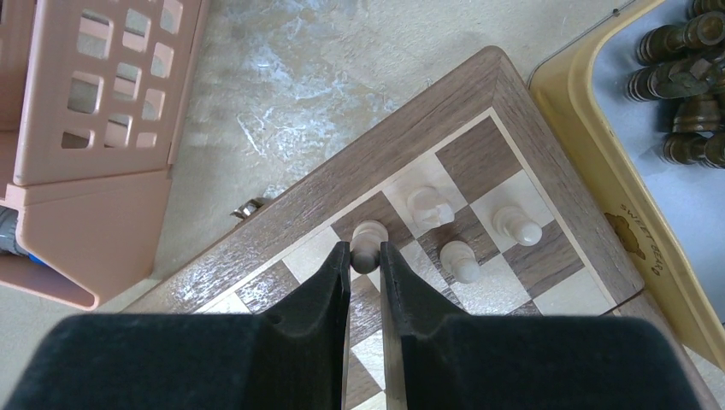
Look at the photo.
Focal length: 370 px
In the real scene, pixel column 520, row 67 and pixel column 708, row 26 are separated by 0.07 m, point to point.
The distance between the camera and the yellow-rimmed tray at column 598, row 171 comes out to 0.17 m.
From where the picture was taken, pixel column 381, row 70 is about 0.19 m away.
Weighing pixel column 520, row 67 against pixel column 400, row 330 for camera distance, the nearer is pixel column 400, row 330.
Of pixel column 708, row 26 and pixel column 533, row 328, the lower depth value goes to pixel column 533, row 328.
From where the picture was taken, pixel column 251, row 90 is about 0.20 m away.
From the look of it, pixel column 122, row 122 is 0.16 m from the camera.
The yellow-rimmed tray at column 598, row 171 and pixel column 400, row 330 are 0.15 m apart.
